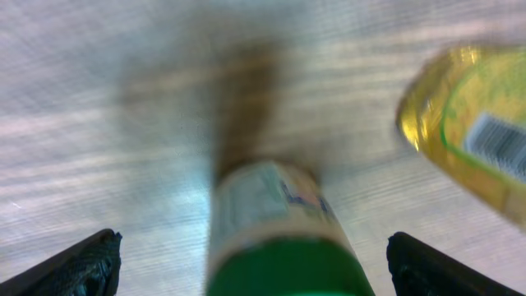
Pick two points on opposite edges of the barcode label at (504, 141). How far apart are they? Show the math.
True size ≈ 1.6 cm
Edge pixels: (493, 165), (512, 125)
Apparent size = √((512 − 493)² + (165 − 125)²) = 44 px
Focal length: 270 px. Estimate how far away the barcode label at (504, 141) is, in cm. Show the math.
Distance from the camera = focal length × true size ÷ apparent size = 270 × 1.6 ÷ 44 = 9.8 cm
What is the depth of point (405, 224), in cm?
18.9
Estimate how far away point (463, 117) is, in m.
0.11
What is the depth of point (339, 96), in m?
0.14
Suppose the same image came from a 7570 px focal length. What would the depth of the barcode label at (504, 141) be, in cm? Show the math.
Distance from the camera = focal length × true size ÷ apparent size = 7570 × 1.6 ÷ 44 = 275.3 cm
